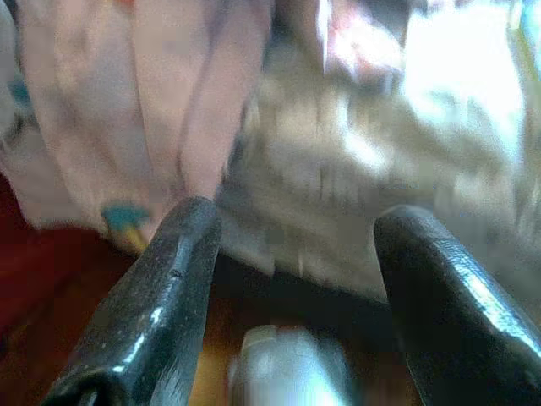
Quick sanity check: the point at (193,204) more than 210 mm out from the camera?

No

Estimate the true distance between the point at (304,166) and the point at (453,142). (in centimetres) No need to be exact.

roughly 12 cm

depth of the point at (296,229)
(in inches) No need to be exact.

13 in or so.

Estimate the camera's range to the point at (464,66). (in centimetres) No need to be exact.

Roughly 30 cm from the viewpoint.

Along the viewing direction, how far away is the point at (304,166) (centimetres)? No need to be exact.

Somewhere near 29 cm.

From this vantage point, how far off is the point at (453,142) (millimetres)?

Looks like 277 mm.

